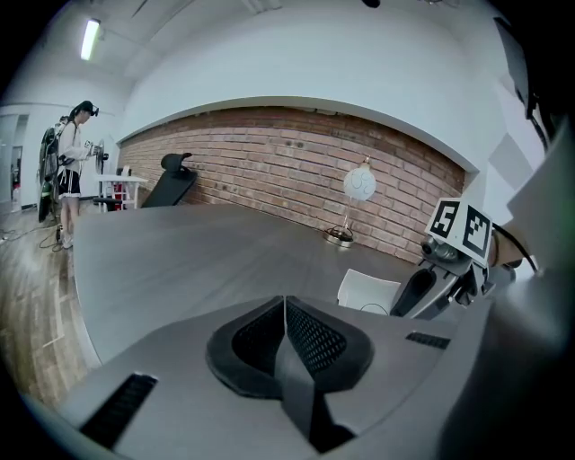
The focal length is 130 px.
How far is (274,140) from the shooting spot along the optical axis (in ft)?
2.421

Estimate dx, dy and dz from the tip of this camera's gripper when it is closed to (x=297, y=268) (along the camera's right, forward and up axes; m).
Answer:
(0.020, 0.191, -0.031)

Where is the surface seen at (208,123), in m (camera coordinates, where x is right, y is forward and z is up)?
(-0.620, 0.843, 0.875)

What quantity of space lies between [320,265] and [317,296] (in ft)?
0.429

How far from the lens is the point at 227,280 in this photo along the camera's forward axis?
20.0 centimetres

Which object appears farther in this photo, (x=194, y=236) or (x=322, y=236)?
(x=322, y=236)

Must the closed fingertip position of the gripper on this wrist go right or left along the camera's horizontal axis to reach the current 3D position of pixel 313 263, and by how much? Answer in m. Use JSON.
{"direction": "right", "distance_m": 0.064}

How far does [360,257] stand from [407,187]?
513 mm

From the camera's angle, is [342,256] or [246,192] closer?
[342,256]

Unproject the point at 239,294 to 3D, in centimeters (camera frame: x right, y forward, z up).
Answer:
(-6.6, 18.1, -9.1)

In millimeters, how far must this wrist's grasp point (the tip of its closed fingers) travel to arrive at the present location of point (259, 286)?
118

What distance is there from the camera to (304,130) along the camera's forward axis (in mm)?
679

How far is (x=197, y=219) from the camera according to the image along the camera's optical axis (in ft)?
1.358

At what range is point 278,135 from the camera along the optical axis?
2.379 ft

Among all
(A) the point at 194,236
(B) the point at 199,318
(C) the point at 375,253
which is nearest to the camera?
(B) the point at 199,318

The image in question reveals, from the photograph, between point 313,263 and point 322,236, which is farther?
point 322,236

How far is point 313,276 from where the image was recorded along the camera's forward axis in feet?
0.928

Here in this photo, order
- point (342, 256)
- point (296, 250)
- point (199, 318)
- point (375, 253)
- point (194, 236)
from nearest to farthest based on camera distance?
point (199, 318)
point (194, 236)
point (296, 250)
point (342, 256)
point (375, 253)

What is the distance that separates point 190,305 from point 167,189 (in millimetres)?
1106

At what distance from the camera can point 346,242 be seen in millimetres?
563

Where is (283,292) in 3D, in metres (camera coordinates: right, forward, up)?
(-0.003, 0.211, -0.101)

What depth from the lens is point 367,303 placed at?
215mm

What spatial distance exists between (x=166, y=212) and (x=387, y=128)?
3.691 ft

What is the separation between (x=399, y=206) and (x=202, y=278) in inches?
34.99

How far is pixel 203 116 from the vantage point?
33.25 inches

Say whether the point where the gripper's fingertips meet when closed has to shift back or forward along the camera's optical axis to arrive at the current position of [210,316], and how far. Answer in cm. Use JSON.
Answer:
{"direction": "forward", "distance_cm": 2.4}

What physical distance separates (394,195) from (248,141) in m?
0.943
